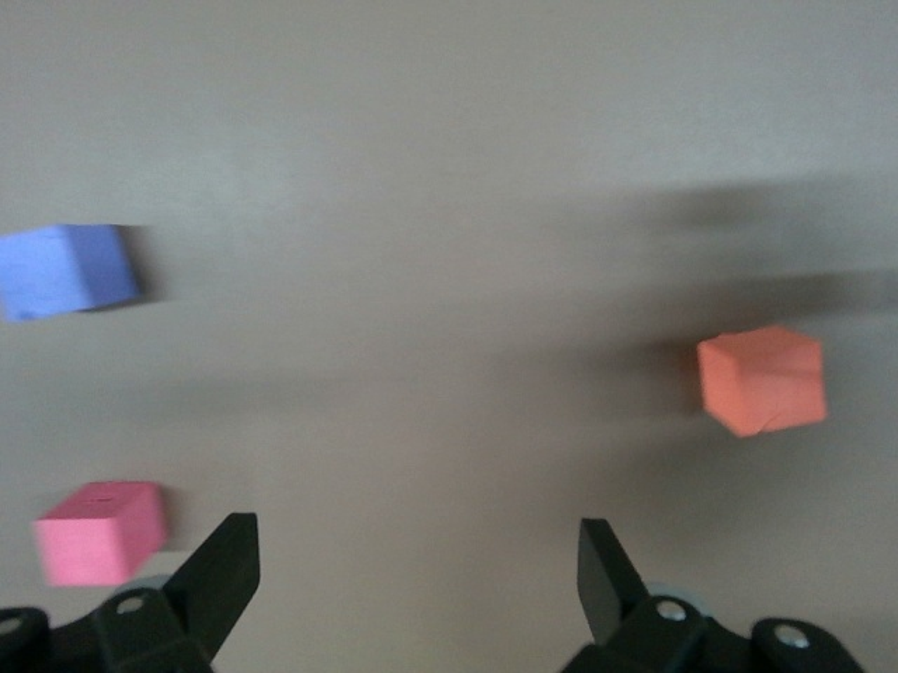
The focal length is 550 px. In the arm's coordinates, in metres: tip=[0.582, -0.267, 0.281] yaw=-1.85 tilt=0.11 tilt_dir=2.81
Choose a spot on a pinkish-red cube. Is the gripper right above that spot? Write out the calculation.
Pinkish-red cube: at (100, 530)
Going straight down, the gripper lands at: (442, 352)
Offset right in the picture: about -0.269 m
Offset up in the picture: about -0.126 m
Picture right, in the arm's axes = (cos(yaw), sin(yaw)) = (cos(-1.85), sin(-1.85)) = (-0.276, -0.961)
Picture up, in the arm's axes = (-sin(yaw), cos(yaw)) = (0.961, -0.276)
Move = offset right * picture right + offset up * picture up = -0.269 * (-0.276, -0.961) + (-0.126) * (0.961, -0.276) = (-0.047, 0.293) m
New position = tip + move = (0.582, -0.267) + (-0.047, 0.293) = (0.535, 0.026) m
Length of the move = sqrt((-0.047)^2 + 0.293^2) = 0.297 m
Lined up (within 0.02 m)? 0.297 >= 0.02, so no
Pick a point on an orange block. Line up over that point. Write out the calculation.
Orange block: at (762, 380)
Going straight down, the gripper lands at: (442, 352)
Offset right in the picture: about 0.228 m
Offset up in the picture: about -0.012 m
Picture right, in the arm's axes = (cos(yaw), sin(yaw)) = (cos(-1.85), sin(-1.85)) = (-0.276, -0.961)
Picture up, in the arm's axes = (-sin(yaw), cos(yaw)) = (0.961, -0.276)
Move = offset right * picture right + offset up * picture up = 0.228 * (-0.276, -0.961) + (-0.012) * (0.961, -0.276) = (-0.074, -0.216) m
New position = tip + move = (0.582, -0.267) + (-0.074, -0.216) = (0.508, -0.483) m
Length of the move = sqrt((-0.074)^2 + (-0.216)^2) = 0.228 m
Already lined up (within 0.02 m)? 0.228 >= 0.02, so no
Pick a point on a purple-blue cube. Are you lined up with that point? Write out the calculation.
Purple-blue cube: at (68, 271)
Going straight down, the gripper lands at: (442, 352)
Offset right in the picture: about -0.257 m
Offset up in the picture: about 0.075 m
Picture right, in the arm's axes = (cos(yaw), sin(yaw)) = (cos(-1.85), sin(-1.85)) = (-0.276, -0.961)
Picture up, in the arm's axes = (-sin(yaw), cos(yaw)) = (0.961, -0.276)
Move = offset right * picture right + offset up * picture up = -0.257 * (-0.276, -0.961) + 0.075 * (0.961, -0.276) = (0.143, 0.226) m
New position = tip + move = (0.582, -0.267) + (0.143, 0.226) = (0.725, -0.041) m
Length of the move = sqrt(0.143^2 + 0.226^2) = 0.267 m
Lined up (within 0.02 m)? 0.267 >= 0.02, so no
